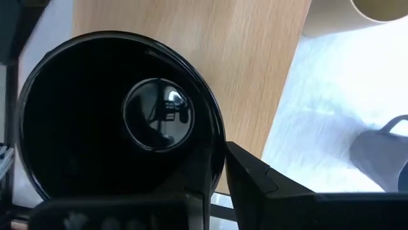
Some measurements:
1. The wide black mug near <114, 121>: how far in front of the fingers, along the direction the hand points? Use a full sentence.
The approach depth from the fingertips to the wide black mug near <114, 121> is about 6.3 cm.
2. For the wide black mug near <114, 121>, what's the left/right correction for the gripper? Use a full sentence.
Measured left/right from the fingertips, the wide black mug near <114, 121> sits 8.4 cm left.
